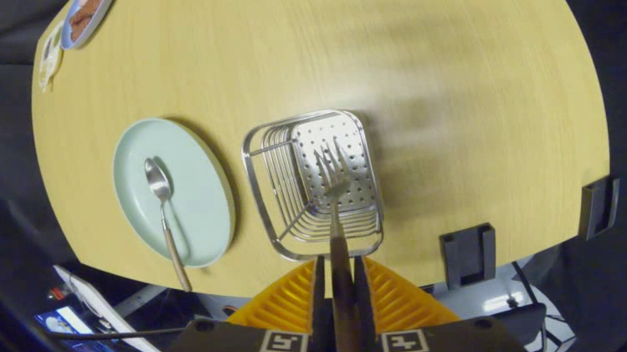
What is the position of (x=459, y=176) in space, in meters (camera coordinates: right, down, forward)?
(0.139, 0.003, 0.232)

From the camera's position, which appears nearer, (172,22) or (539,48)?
(539,48)

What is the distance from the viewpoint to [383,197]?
0.834ft

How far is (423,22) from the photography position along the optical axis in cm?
19.8

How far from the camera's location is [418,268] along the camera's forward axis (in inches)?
10.56

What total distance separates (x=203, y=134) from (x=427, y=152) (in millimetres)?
235

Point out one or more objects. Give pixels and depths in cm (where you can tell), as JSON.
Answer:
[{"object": "spoon", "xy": [163, 193], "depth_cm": 30.3}, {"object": "plate", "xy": [208, 206], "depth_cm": 29.8}, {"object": "worktop", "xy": [434, 32], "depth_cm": 19.8}, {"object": "fork", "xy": [334, 206]}, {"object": "wire holder", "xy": [268, 189]}]

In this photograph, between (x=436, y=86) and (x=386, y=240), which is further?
(x=386, y=240)

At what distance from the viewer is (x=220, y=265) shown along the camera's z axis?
12.95 inches

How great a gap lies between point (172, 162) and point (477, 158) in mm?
334

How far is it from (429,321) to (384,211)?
0.603ft

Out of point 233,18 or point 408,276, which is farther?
point 408,276

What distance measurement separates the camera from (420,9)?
0.19 m

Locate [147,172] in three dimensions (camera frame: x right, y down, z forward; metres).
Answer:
(-0.211, 0.002, 0.295)

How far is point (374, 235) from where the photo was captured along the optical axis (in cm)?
26.7

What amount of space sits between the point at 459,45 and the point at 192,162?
31.3 centimetres

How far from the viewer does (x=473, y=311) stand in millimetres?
1011

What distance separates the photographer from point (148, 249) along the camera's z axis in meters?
0.36
